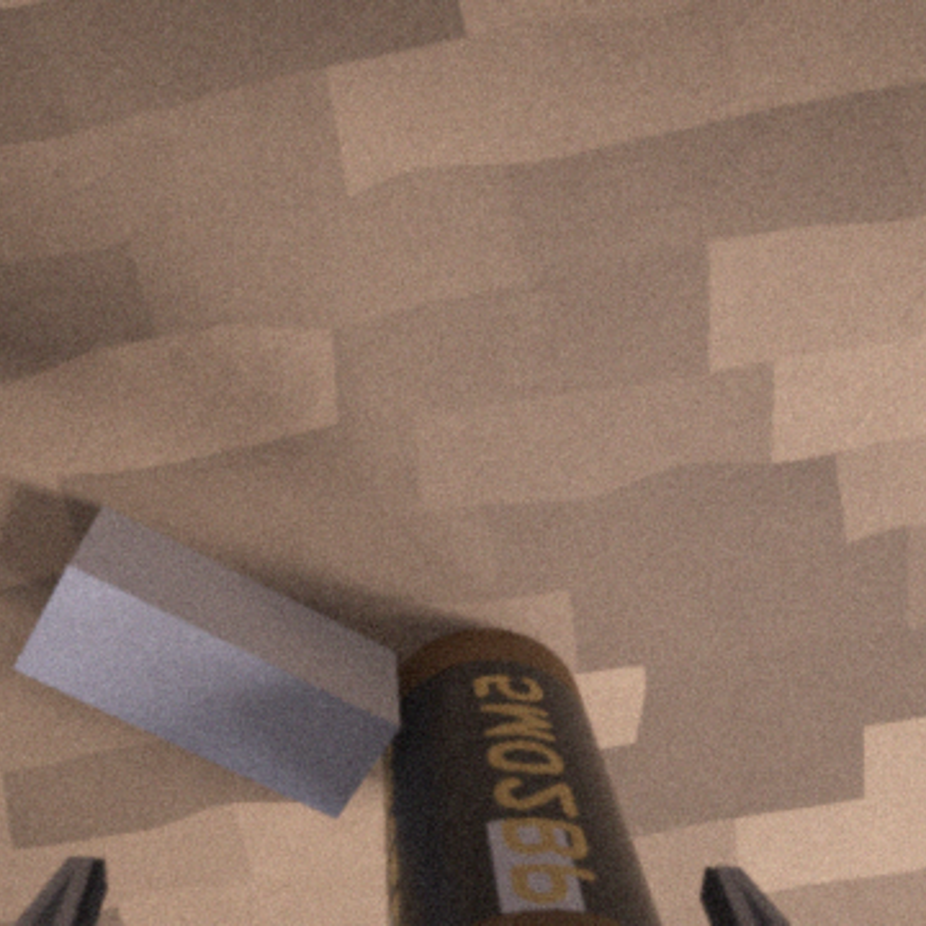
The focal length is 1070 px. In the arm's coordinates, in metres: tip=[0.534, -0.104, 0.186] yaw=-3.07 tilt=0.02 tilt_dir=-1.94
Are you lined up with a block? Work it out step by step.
Block: pixel (217, 664)
Spot straight below the gripper: (385, 532)
Gap right in the picture ≈ -0.036 m
Gap up in the picture ≈ -0.016 m
Picture right, in the arm's axes = (cos(yaw), sin(yaw)) = (cos(-3.07), sin(-3.07)) = (-0.997, -0.072)
Picture up, in the arm's axes = (-sin(yaw), cos(yaw)) = (0.072, -0.997)
Move = gap right × picture right + gap up × picture up = -0.036 × (-0.997, -0.072) + (-0.016) × (0.072, -0.997) = (0.035, 0.019) m
Goal = tip + move = (0.534, -0.104) + (0.035, 0.019) = (0.569, -0.085) m
Length of the move = √(0.035² + 0.019²) = 0.040 m
Lined up (within 0.02 m)? 0.040 ≥ 0.02, so no
